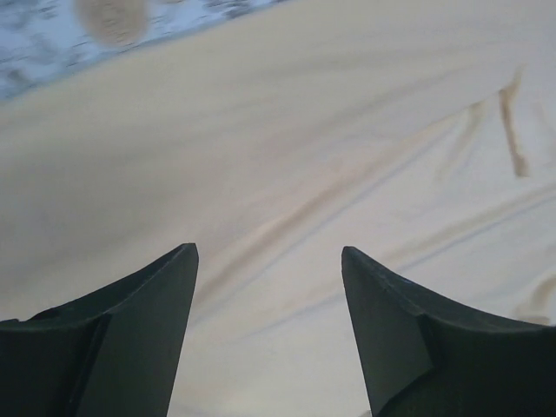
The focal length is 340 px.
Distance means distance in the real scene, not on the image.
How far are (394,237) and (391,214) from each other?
0.076 ft

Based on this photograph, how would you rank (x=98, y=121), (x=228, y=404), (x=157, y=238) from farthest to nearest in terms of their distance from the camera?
(x=228, y=404)
(x=157, y=238)
(x=98, y=121)

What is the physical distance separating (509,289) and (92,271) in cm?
42.3

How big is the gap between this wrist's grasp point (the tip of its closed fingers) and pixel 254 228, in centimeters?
10.8

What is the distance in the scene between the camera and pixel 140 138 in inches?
8.51

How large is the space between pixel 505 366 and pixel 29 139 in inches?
9.32

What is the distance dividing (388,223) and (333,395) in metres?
0.175

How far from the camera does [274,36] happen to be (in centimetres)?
22.9

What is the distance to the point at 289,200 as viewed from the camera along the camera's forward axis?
0.261m

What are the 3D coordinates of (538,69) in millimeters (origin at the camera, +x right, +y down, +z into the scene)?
(250, -133, 316)

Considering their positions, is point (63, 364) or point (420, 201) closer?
point (63, 364)

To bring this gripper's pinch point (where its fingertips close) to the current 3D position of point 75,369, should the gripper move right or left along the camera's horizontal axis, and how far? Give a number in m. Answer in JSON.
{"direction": "left", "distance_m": 0.033}

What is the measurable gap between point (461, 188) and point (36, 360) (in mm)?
345

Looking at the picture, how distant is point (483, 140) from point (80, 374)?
35.5 cm

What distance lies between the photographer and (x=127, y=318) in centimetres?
8.1

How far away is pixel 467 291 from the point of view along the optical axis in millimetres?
357

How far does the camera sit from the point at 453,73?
0.283m

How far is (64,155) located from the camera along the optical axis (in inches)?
8.02

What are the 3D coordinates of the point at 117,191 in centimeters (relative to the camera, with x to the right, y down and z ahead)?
(-9.9, -1.3, 21.9)

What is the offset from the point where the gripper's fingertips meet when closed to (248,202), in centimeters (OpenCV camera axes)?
(-1.6, -2.4, 10.1)

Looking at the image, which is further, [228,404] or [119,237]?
[228,404]

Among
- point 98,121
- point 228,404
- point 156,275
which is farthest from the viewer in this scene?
point 228,404

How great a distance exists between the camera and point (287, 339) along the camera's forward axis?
0.291m

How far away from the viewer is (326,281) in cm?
29.0

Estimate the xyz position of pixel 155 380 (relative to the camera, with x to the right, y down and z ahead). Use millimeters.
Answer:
(-34, 50, 101)

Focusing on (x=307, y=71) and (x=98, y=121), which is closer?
(x=98, y=121)

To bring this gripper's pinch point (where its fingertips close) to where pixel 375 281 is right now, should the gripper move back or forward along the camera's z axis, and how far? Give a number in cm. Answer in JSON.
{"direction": "back", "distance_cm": 4.6}
